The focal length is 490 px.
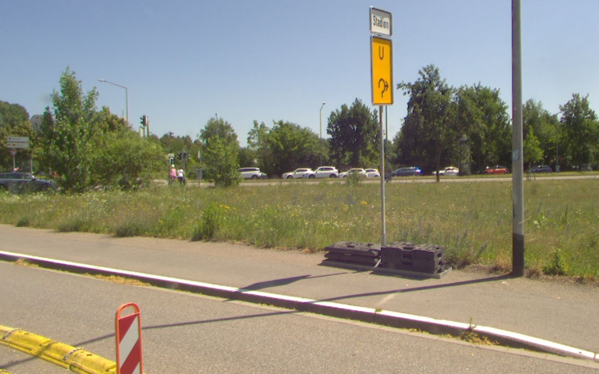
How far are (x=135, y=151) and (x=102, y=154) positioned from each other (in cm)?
172

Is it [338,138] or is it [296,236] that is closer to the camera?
[296,236]

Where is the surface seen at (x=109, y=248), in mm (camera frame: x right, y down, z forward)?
(-3538, 1105, 9710)

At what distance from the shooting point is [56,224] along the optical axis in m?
13.1

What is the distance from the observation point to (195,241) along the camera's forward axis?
395 inches

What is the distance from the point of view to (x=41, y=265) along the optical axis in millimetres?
8859

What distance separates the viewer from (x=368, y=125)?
69.0m

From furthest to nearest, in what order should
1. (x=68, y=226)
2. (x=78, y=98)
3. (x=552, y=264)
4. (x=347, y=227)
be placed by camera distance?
(x=78, y=98)
(x=68, y=226)
(x=347, y=227)
(x=552, y=264)

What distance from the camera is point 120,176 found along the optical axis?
26.5m

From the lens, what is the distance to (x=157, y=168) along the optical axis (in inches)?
1106

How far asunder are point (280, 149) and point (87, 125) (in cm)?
4946

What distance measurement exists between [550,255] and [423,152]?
232 ft

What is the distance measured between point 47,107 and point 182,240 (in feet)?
60.8

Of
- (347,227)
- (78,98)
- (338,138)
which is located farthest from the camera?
(338,138)

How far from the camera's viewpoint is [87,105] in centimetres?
2668

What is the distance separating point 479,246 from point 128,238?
7.16 meters

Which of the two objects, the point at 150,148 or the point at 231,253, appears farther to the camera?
the point at 150,148

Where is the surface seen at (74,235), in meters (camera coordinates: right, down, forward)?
(-4.94, 1.03, 11.52)

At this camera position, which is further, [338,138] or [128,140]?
[338,138]

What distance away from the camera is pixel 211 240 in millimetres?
9973

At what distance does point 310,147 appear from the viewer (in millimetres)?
68251

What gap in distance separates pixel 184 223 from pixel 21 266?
10.4 feet

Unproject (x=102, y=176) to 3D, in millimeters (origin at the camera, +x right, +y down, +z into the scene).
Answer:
(-10329, -528, 27276)
